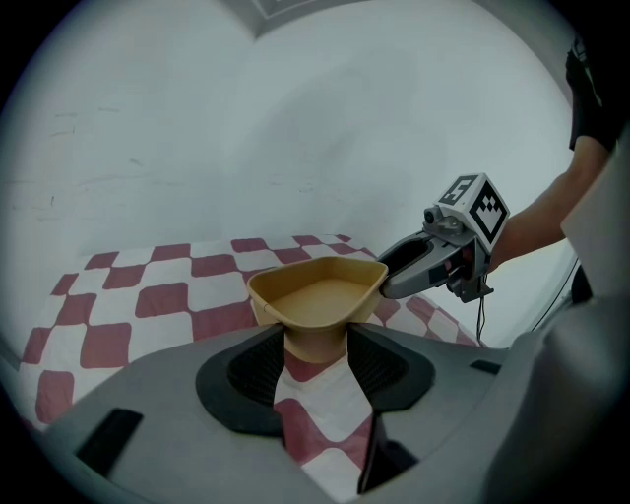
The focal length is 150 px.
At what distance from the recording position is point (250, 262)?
0.296 meters

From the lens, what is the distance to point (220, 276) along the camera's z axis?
9.35 inches

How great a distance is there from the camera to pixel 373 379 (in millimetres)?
65

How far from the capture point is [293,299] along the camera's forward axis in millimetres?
149

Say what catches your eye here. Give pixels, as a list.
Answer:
- container [320,290]

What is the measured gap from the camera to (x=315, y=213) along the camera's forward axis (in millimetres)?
601

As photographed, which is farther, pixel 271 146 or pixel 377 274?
pixel 271 146

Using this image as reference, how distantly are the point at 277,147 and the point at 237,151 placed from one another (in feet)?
0.623

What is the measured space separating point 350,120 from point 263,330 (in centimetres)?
64.6

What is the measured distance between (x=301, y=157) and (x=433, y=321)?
2.151 feet

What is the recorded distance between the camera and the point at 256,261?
304 millimetres

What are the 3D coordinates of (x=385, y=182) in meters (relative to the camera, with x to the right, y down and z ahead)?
(0.263, -0.261, 0.505)

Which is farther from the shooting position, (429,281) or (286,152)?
(286,152)

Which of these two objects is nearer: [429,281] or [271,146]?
[429,281]

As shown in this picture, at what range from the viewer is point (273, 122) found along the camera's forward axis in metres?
0.467

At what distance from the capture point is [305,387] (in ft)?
0.424

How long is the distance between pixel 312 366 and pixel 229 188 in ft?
2.453

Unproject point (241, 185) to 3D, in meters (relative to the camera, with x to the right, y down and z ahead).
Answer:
(-0.335, -0.297, 0.598)
